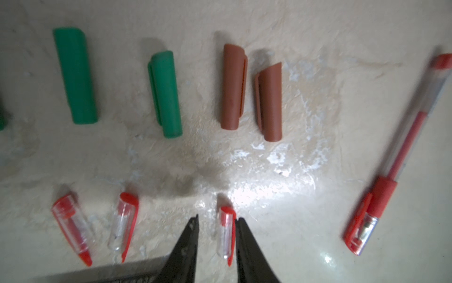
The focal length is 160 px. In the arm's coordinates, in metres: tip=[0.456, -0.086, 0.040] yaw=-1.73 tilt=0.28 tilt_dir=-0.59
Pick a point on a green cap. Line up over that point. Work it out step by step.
Green cap: pixel (160, 66)
Spot straight below the gripper: (216, 210)
Gap right in the picture ≈ -0.029 m
Gap up in the picture ≈ 0.085 m
Picture right, in the arm's axes = (cos(yaw), sin(yaw)) = (cos(-1.73), sin(-1.73)) = (-0.159, -0.987)
Picture up, in the arm's axes = (-sin(yaw), cos(yaw)) = (0.987, -0.159)
Move = gap right · picture right + gap up · picture up = -0.029 · (-0.159, -0.987) + 0.085 · (0.987, -0.159) = (0.089, 0.015) m
Target = tip + move = (0.456, -0.086) + (0.089, 0.015) = (0.545, -0.071) m
Length of the move = √(0.089² + 0.015²) = 0.090 m
Lined up already (within 0.02 m)? 0.090 ≥ 0.02, so no
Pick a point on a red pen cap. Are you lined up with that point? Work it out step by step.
Red pen cap: pixel (126, 212)
Spot straight below the gripper: (216, 210)
Gap right in the picture ≈ -0.058 m
Gap up in the picture ≈ 0.003 m
Picture right, in the arm's axes = (cos(yaw), sin(yaw)) = (cos(-1.73), sin(-1.73)) = (-0.159, -0.987)
Picture up, in the arm's axes = (-sin(yaw), cos(yaw)) = (0.987, -0.159)
Move = gap right · picture right + gap up · picture up = -0.058 · (-0.159, -0.987) + 0.003 · (0.987, -0.159) = (0.012, 0.057) m
Target = tip + move = (0.456, -0.086) + (0.012, 0.057) = (0.468, -0.029) m
Length of the move = √(0.012² + 0.057²) = 0.058 m
Lined up (within 0.02 m)? 0.058 ≥ 0.02, so no
